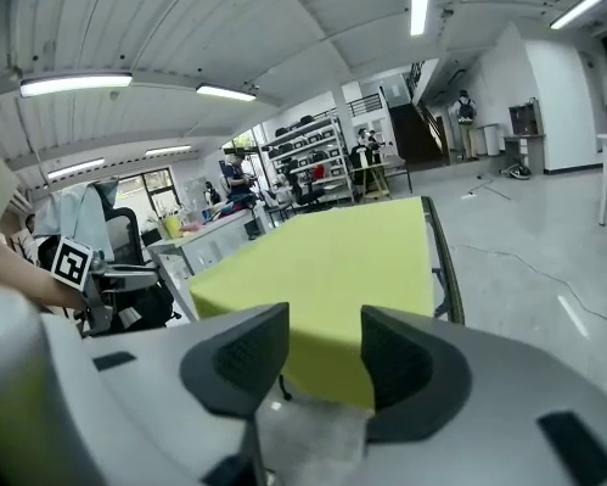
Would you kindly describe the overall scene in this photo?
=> This is a wide-angle view of a bright indoor workspace with a pale floor and strip lights on the ceiling. A yellow-green covered table stands in front of the gripper, with an office chair to the left. Shelving, people and a staircase can be seen in the background.
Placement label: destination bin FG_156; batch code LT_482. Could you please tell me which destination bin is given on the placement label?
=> Bin FG_156.
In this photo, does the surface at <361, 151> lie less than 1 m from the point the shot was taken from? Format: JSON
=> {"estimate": false}
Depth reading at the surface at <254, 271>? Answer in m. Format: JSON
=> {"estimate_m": 0.47}
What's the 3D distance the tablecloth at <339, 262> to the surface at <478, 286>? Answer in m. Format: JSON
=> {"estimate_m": 1.05}
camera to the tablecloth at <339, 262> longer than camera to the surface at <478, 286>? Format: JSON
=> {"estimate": false}
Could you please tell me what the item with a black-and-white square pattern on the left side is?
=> It is a square marker tag with a black-and-white pattern, held near a person's arm.
